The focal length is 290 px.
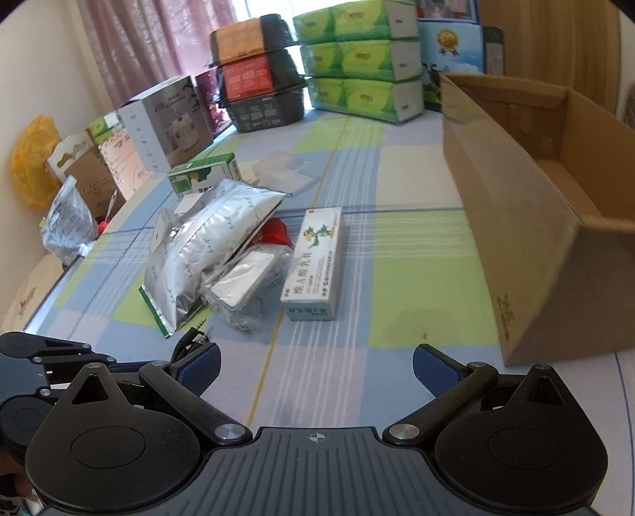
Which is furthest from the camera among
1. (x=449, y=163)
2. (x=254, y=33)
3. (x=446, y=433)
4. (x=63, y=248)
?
(x=63, y=248)

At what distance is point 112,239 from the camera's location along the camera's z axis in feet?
1.406

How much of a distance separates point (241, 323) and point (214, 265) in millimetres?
70

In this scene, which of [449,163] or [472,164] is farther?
[449,163]

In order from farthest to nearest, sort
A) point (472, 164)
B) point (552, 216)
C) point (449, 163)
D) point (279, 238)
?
point (449, 163)
point (279, 238)
point (472, 164)
point (552, 216)

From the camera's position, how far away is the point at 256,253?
0.848 feet

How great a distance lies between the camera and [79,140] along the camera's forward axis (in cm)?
107.0

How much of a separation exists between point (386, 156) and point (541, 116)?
0.258 m

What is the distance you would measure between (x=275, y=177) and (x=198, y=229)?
0.616ft

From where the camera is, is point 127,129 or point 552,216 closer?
point 552,216

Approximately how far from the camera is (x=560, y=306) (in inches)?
4.73

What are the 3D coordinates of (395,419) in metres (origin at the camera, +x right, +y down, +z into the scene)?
(0.052, 0.095, 0.174)

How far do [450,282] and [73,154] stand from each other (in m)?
1.700

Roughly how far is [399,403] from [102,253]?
0.489 meters

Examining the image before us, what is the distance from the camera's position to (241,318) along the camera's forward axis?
0.234 m

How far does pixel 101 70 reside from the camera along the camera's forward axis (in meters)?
1.174

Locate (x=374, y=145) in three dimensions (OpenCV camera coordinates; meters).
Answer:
(0.095, -0.211, 0.447)

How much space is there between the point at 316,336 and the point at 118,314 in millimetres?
244

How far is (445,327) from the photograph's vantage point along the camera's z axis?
0.213 meters

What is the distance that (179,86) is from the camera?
19.01 inches

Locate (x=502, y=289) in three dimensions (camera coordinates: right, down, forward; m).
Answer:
(0.138, 0.011, 0.189)

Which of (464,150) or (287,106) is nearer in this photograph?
(464,150)

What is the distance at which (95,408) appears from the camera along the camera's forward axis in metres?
0.053
